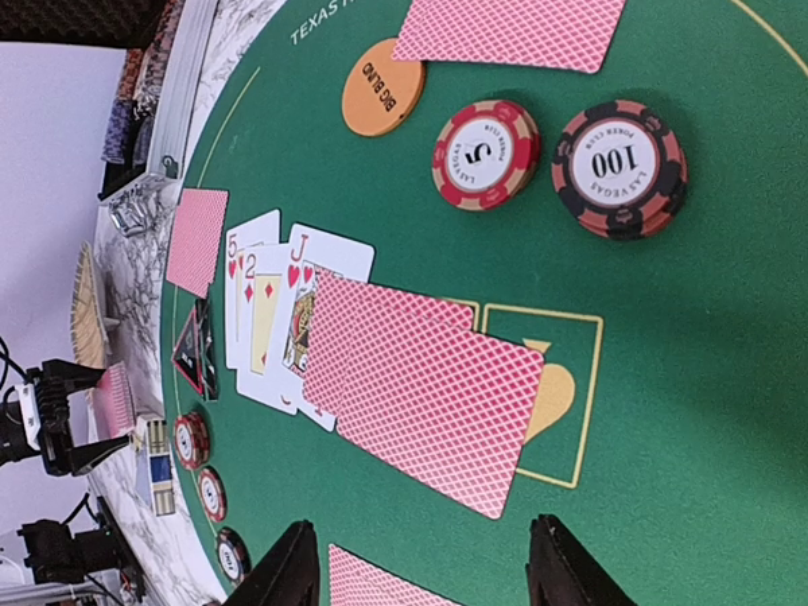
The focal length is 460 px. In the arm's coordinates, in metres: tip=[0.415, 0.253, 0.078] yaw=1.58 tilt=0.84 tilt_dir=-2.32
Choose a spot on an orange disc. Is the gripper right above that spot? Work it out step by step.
Orange disc: pixel (383, 86)
Spot straight below the gripper: (544, 476)
Error right in the image ≈ -0.066 m
Error up in the image ≈ 0.160 m
Image right, in the arm's axes = (cos(yaw), sin(yaw)) = (cos(1.58), sin(1.58)) = (-0.009, 1.000)
Image up, in the arm's axes = (-sin(yaw), cos(yaw)) = (-1.000, -0.009)
Move = error right × image right + error up × image up = -0.066 × (-0.009, 1.000) + 0.160 × (-1.000, -0.009) = (-0.159, -0.067) m
Goal = tip + move = (0.415, 0.253) + (-0.159, -0.067) = (0.256, 0.186) m
Length of the move = √((-0.159)² + (-0.067)²) = 0.173 m
Lined up (within 0.02 m)? 0.173 ≥ 0.02, so no
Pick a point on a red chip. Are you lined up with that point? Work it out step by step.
Red chip: pixel (485, 154)
Spot straight below the gripper: (544, 476)
Error right in the image ≈ -0.012 m
Error up in the image ≈ 0.108 m
Image right, in the arm's axes = (cos(yaw), sin(yaw)) = (cos(1.58), sin(1.58)) = (-0.009, 1.000)
Image up, in the arm's axes = (-sin(yaw), cos(yaw)) = (-1.000, -0.009)
Move = error right × image right + error up × image up = -0.012 × (-0.009, 1.000) + 0.108 × (-1.000, -0.009) = (-0.108, -0.013) m
Goal = tip + move = (0.415, 0.253) + (-0.108, -0.013) = (0.307, 0.240) m
Length of the move = √((-0.108)² + (-0.013)²) = 0.109 m
Lined up (within 0.02 m)? 0.109 ≥ 0.02, so no
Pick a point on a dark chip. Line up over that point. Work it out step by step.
Dark chip: pixel (618, 167)
Spot straight below the gripper: (544, 476)
Error right in the image ≈ 0.033 m
Error up in the image ≈ 0.094 m
Image right, in the arm's axes = (cos(yaw), sin(yaw)) = (cos(1.58), sin(1.58)) = (-0.009, 1.000)
Image up, in the arm's axes = (-sin(yaw), cos(yaw)) = (-1.000, -0.009)
Move = error right × image right + error up × image up = 0.033 × (-0.009, 1.000) + 0.094 × (-1.000, -0.009) = (-0.094, 0.032) m
Goal = tip + move = (0.415, 0.253) + (-0.094, 0.032) = (0.321, 0.285) m
Length of the move = √((-0.094)² + 0.032²) = 0.099 m
Lined up before moving (within 0.02 m)? 0.099 ≥ 0.02, so no
